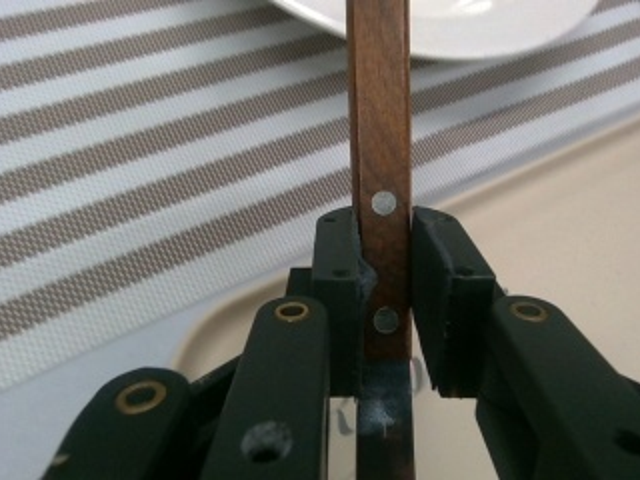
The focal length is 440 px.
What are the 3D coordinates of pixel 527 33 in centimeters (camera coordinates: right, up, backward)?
(8.8, 8.8, -18.0)

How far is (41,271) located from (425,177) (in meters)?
0.149

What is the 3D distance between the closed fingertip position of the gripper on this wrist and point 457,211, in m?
0.077

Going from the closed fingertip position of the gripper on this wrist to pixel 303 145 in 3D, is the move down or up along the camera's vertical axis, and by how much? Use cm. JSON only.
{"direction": "up", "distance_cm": 4.2}

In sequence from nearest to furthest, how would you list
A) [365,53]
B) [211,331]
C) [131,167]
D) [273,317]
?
1. [273,317]
2. [365,53]
3. [211,331]
4. [131,167]

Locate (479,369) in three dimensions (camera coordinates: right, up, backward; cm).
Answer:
(2.9, -2.4, -7.8)

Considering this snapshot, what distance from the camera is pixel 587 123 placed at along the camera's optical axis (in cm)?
21.2

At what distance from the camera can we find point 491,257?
174 mm

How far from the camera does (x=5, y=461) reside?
0.131 m

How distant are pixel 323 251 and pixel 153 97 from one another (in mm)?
131

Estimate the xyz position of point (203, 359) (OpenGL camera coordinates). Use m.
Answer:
(-0.038, -0.038, -0.141)

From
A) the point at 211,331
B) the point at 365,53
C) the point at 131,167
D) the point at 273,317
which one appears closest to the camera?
the point at 273,317

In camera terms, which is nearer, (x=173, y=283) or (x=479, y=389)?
(x=479, y=389)

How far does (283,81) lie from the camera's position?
19.1cm

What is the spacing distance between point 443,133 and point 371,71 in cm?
11.1

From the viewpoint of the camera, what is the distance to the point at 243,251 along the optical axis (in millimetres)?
163

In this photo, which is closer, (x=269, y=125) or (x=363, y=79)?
(x=363, y=79)

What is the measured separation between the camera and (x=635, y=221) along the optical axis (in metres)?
0.193

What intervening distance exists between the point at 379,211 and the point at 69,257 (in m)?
0.116

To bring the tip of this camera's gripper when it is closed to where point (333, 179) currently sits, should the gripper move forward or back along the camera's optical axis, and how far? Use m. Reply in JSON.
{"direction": "forward", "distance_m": 0.068}

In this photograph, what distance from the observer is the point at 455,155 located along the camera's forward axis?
0.632ft

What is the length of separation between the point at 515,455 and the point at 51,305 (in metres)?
0.145

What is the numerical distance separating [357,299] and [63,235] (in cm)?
12.5

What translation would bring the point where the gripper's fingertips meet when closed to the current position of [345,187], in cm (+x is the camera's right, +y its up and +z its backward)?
(-0.5, 2.4, -6.8)

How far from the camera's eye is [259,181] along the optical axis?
0.569 ft

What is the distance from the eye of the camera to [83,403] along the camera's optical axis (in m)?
0.139

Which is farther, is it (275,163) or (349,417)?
(275,163)
